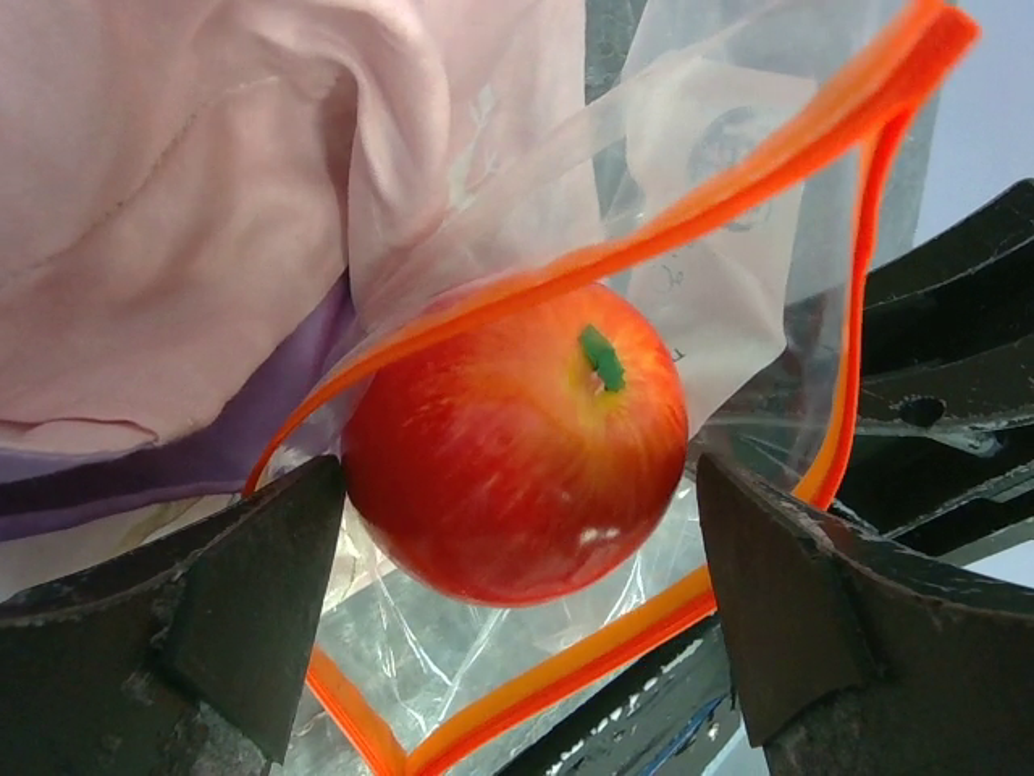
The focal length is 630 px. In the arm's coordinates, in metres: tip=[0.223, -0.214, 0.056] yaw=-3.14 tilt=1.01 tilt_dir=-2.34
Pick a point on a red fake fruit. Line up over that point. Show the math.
Red fake fruit: at (514, 453)
Spot straight below the gripper: (516, 468)
Gap right in the image ≈ -0.022 m
Gap up in the image ≈ 0.014 m
Image right, in the arm's axes = (cos(yaw), sin(yaw)) = (cos(-3.14), sin(-3.14)) = (-1.000, -0.002)
Image up, in the arm's axes = (-sin(yaw), cos(yaw)) = (0.002, -1.000)
Move = gap right * image right + gap up * image up = -0.022 * (-1.000, -0.002) + 0.014 * (0.002, -1.000) = (0.022, -0.014) m
Target = tip + move = (0.223, -0.214) + (0.022, -0.014) = (0.245, -0.228) m
Length of the move = sqrt(0.022^2 + (-0.014)^2) = 0.026 m
Lined up before moving (within 0.02 m)? 0.026 >= 0.02, so no
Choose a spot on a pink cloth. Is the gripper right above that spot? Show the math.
Pink cloth: at (210, 154)
Spot straight below the gripper: (516, 468)
Gap right in the image ≈ -0.051 m
Gap up in the image ≈ 0.069 m
Image right, in the arm's axes = (cos(yaw), sin(yaw)) = (cos(-3.14), sin(-3.14)) = (-1.000, -0.002)
Image up, in the arm's axes = (-sin(yaw), cos(yaw)) = (0.002, -1.000)
Move = gap right * image right + gap up * image up = -0.051 * (-1.000, -0.002) + 0.069 * (0.002, -1.000) = (0.051, -0.069) m
Target = tip + move = (0.223, -0.214) + (0.051, -0.069) = (0.274, -0.283) m
Length of the move = sqrt(0.051^2 + (-0.069)^2) = 0.086 m
Lined up (within 0.02 m)? 0.086 >= 0.02, so no
